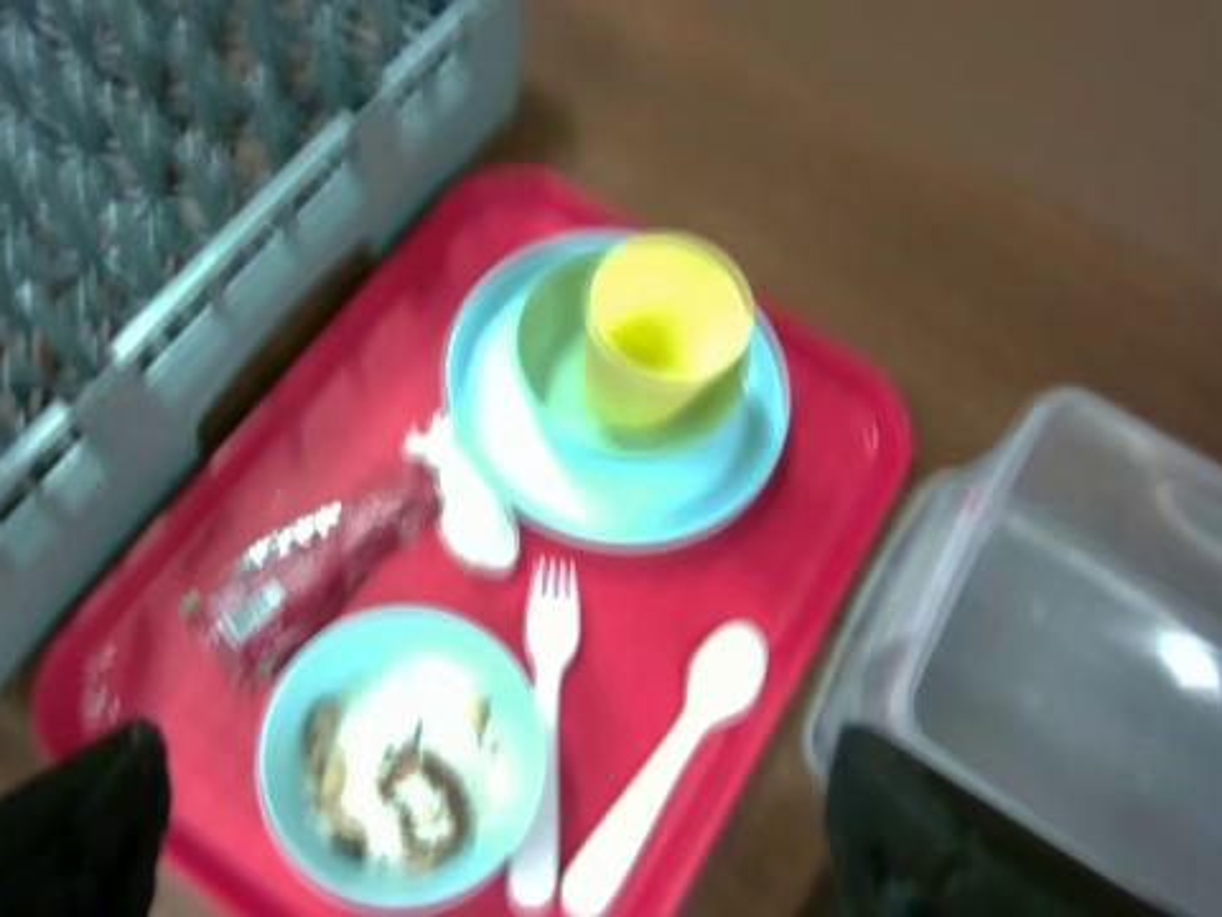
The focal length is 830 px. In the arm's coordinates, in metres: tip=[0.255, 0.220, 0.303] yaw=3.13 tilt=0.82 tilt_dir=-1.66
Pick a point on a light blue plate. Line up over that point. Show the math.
Light blue plate: pixel (388, 635)
Spot straight below the gripper: (440, 786)
Gap right in the image ≈ -0.026 m
Gap up in the image ≈ 0.065 m
Image right, in the arm's axes = (cos(yaw), sin(yaw)) = (cos(3.13), sin(3.13)) = (-1.000, 0.012)
Image up, in the arm's axes = (-sin(yaw), cos(yaw)) = (-0.012, -1.000)
Move = gap right * image right + gap up * image up = -0.026 * (-1.000, 0.012) + 0.065 * (-0.012, -1.000) = (0.025, -0.065) m
Target = tip + move = (0.255, 0.220) + (0.025, -0.065) = (0.280, 0.155) m
Length of the move = sqrt(0.025^2 + (-0.065)^2) = 0.070 m
Lined up before moving (within 0.02 m)? 0.070 >= 0.02, so no
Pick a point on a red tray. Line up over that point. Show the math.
Red tray: pixel (314, 444)
Spot straight below the gripper: (440, 786)
Gap right in the image ≈ -0.072 m
Gap up in the image ≈ 0.169 m
Image right, in the arm's axes = (cos(yaw), sin(yaw)) = (cos(3.13), sin(3.13)) = (-1.000, 0.012)
Image up, in the arm's axes = (-sin(yaw), cos(yaw)) = (-0.012, -1.000)
Move = gap right * image right + gap up * image up = -0.072 * (-1.000, 0.012) + 0.169 * (-0.012, -1.000) = (0.070, -0.170) m
Target = tip + move = (0.255, 0.220) + (0.070, -0.170) = (0.325, 0.050) m
Length of the move = sqrt(0.070^2 + (-0.170)^2) = 0.184 m
Lined up before moving (within 0.02 m)? 0.184 >= 0.02, so no
